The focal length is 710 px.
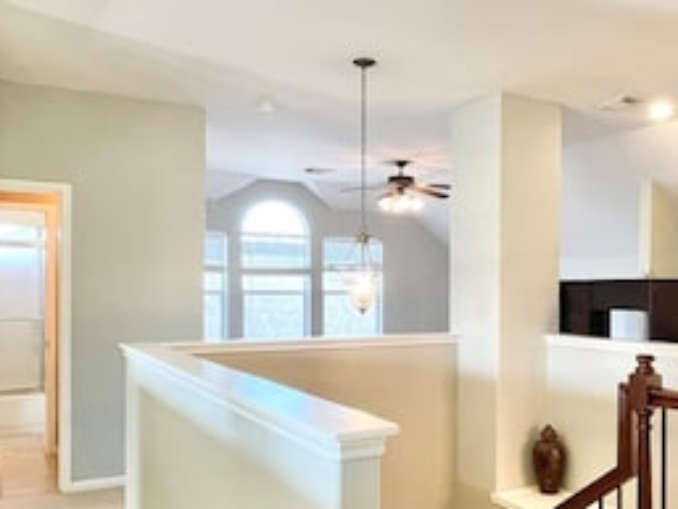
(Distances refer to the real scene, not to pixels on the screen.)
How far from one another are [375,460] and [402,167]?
564cm

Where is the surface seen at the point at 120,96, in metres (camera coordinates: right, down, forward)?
(-1.49, -1.09, 5.35)

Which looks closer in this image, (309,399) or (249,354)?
(309,399)

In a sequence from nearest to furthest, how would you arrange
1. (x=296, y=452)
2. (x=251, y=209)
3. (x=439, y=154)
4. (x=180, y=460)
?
1. (x=296, y=452)
2. (x=180, y=460)
3. (x=439, y=154)
4. (x=251, y=209)

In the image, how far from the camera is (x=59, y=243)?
5194 mm

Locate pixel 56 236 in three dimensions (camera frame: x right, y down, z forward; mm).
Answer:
(-1908, -104, 5257)

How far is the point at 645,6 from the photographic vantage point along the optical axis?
3.35m

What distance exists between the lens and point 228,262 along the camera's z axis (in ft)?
32.6

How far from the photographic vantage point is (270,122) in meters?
6.07

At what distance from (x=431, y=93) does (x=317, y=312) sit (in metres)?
5.81

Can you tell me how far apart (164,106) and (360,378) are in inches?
97.4

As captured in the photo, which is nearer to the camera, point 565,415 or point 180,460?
point 180,460

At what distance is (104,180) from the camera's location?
5.31m

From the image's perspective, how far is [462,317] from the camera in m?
5.21

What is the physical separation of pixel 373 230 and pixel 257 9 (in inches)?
282

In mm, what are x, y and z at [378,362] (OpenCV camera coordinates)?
(313, 779, 5002)

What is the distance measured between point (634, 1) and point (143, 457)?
3.32 m

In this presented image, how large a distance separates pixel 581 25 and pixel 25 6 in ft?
9.11

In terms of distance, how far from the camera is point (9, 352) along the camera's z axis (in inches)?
330

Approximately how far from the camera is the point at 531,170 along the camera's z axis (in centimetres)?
499

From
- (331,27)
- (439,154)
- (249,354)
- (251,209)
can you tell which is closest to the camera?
(331,27)

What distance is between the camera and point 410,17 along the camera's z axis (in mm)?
3624

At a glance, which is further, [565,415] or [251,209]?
[251,209]
